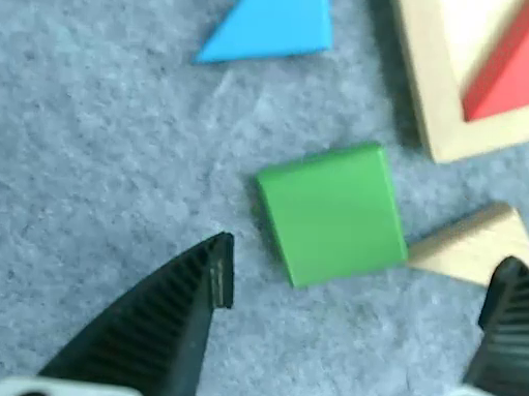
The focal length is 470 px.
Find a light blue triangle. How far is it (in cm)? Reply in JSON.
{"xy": [274, 3], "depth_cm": 11.3}
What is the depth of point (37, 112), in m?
0.13
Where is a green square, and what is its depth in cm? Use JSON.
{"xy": [333, 211], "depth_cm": 13.1}
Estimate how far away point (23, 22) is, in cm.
12.3
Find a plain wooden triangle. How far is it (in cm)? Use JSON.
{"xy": [471, 244], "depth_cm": 13.5}
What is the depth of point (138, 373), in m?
0.08
